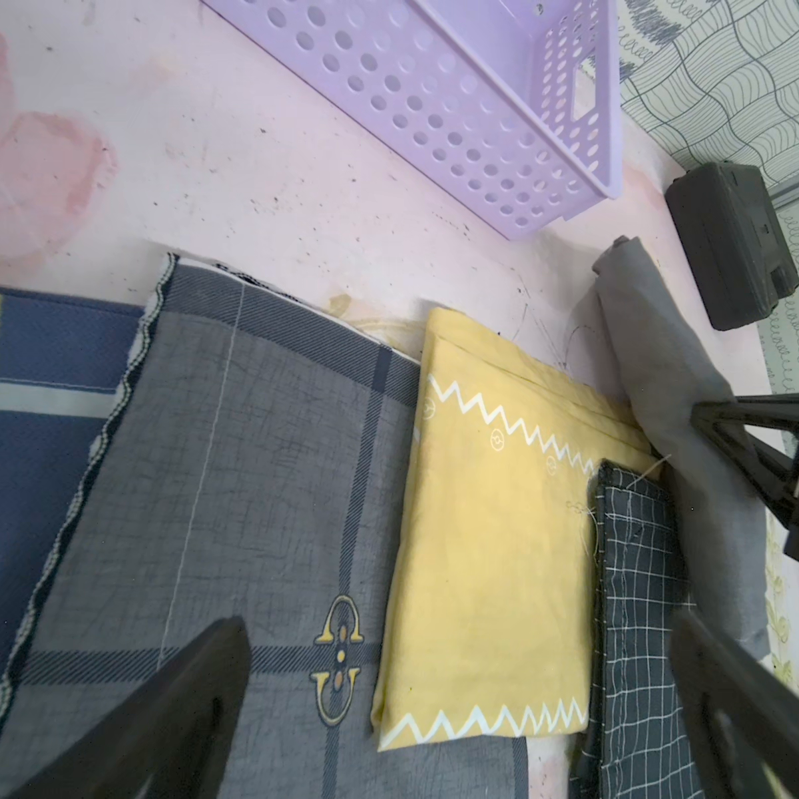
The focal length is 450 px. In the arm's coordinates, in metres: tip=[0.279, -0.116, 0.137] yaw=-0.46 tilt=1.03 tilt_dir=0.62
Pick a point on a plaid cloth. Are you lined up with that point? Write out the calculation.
Plaid cloth: pixel (634, 756)
Spot straight below the gripper: (296, 619)
Gap right in the image ≈ 0.218 m
Gap up in the image ≈ -0.079 m
Image right, in the arm's axes = (cos(yaw), sin(yaw)) = (cos(-0.46), sin(-0.46)) = (0.896, -0.444)
Image up, in the arm's axes = (-sin(yaw), cos(yaw)) = (0.444, 0.896)
Move = gap right · image right + gap up · image up = 0.218 · (0.896, -0.444) + (-0.079) · (0.444, 0.896) = (0.160, -0.168) m
Target = tip + move = (0.279, -0.116) + (0.160, -0.168) = (0.439, -0.284) m
Length of the move = √(0.160² + (-0.168)²) = 0.232 m
Lined up (within 0.02 m)? 0.232 ≥ 0.02, so no
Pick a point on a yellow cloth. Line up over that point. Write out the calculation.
Yellow cloth: pixel (487, 636)
Spot straight below the gripper: (296, 619)
Gap right in the image ≈ 0.093 m
Gap up in the image ≈ -0.011 m
Image right, in the arm's axes = (cos(yaw), sin(yaw)) = (cos(-0.46), sin(-0.46)) = (0.896, -0.444)
Image up, in the arm's axes = (-sin(yaw), cos(yaw)) = (0.444, 0.896)
Move = gap right · image right + gap up · image up = 0.093 · (0.896, -0.444) + (-0.011) · (0.444, 0.896) = (0.078, -0.051) m
Target = tip + move = (0.279, -0.116) + (0.078, -0.051) = (0.357, -0.167) m
Length of the move = √(0.078² + (-0.051)²) = 0.093 m
Lined up to begin with (within 0.02 m)? 0.093 ≥ 0.02, so no
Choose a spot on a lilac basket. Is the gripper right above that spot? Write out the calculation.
Lilac basket: pixel (451, 76)
Spot straight below the gripper: (296, 619)
Gap right in the image ≈ 0.026 m
Gap up in the image ≈ 0.235 m
Image right, in the arm's axes = (cos(yaw), sin(yaw)) = (cos(-0.46), sin(-0.46)) = (0.896, -0.444)
Image up, in the arm's axes = (-sin(yaw), cos(yaw)) = (0.444, 0.896)
Move = gap right · image right + gap up · image up = 0.026 · (0.896, -0.444) + 0.235 · (0.444, 0.896) = (0.128, 0.199) m
Target = tip + move = (0.279, -0.116) + (0.128, 0.199) = (0.407, 0.083) m
Length of the move = √(0.128² + 0.199²) = 0.237 m
Lined up (within 0.02 m)? 0.237 ≥ 0.02, so no
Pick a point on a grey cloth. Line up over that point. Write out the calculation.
Grey cloth: pixel (674, 378)
Spot straight below the gripper: (296, 619)
Gap right in the image ≈ 0.229 m
Gap up in the image ≈ 0.136 m
Image right, in the arm's axes = (cos(yaw), sin(yaw)) = (cos(-0.46), sin(-0.46)) = (0.896, -0.444)
Image up, in the arm's axes = (-sin(yaw), cos(yaw)) = (0.444, 0.896)
Move = gap right · image right + gap up · image up = 0.229 · (0.896, -0.444) + 0.136 · (0.444, 0.896) = (0.266, 0.020) m
Target = tip + move = (0.279, -0.116) + (0.266, 0.020) = (0.545, -0.096) m
Length of the move = √(0.266² + 0.020²) = 0.267 m
Lined up to begin with (within 0.02 m)? 0.267 ≥ 0.02, so no
